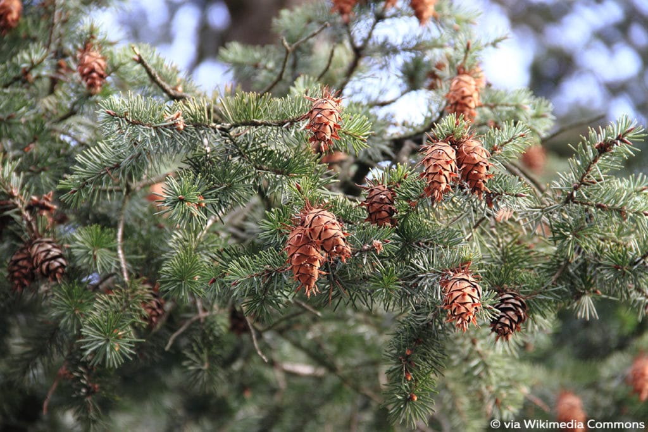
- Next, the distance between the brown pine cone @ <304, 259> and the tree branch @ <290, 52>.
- ~337 millimeters
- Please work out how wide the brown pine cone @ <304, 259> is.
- 28 millimeters or so.
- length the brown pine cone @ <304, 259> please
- Looks like 58 millimeters.
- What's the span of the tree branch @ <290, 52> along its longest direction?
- Around 107 millimeters long.
